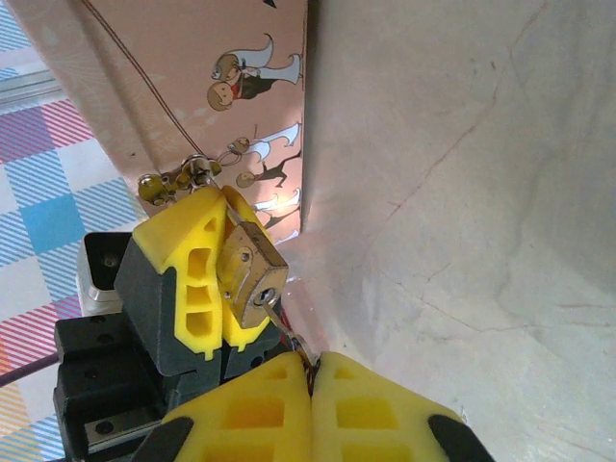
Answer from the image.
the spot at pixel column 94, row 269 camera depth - 20 centimetres
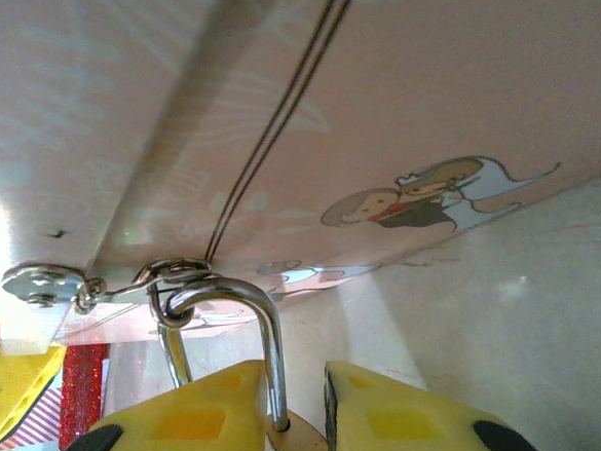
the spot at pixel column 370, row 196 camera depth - 7 centimetres
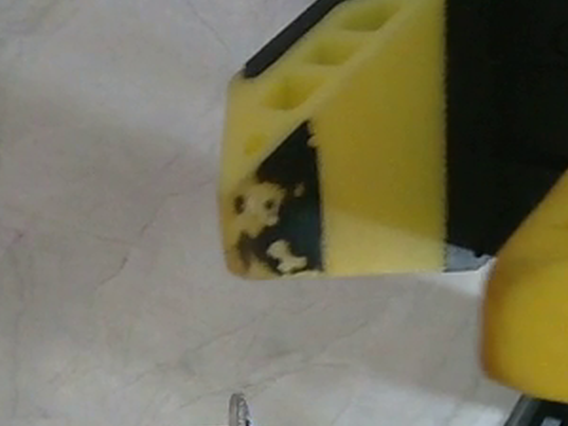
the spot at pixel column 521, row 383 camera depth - 8 centimetres
